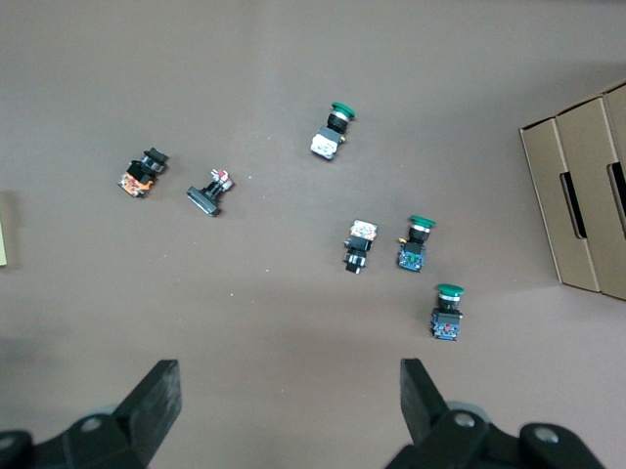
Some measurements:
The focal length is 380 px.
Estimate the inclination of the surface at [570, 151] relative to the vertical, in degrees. 2 degrees
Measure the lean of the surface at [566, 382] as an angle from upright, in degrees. 90 degrees
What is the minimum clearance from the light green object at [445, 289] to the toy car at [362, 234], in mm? 107 mm
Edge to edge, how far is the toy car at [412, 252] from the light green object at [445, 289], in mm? 36 mm
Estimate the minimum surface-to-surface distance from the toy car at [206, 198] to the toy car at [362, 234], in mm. 188 mm
